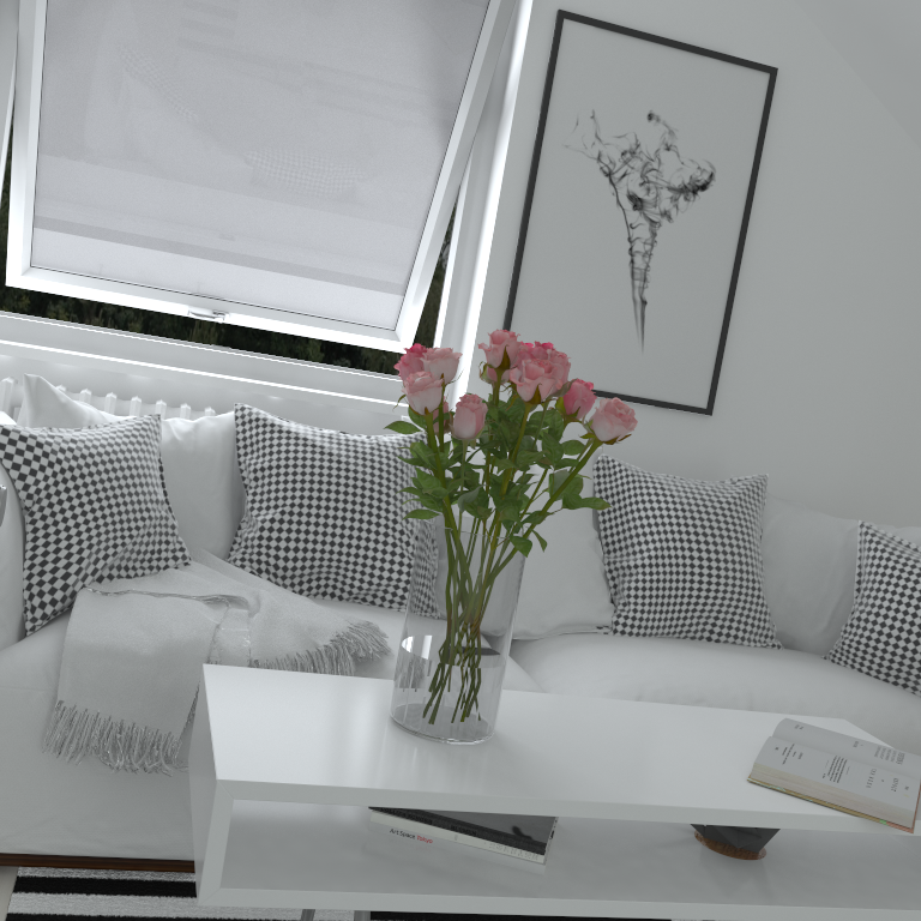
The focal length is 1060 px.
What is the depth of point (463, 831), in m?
1.583
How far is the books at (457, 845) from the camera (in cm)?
158.9
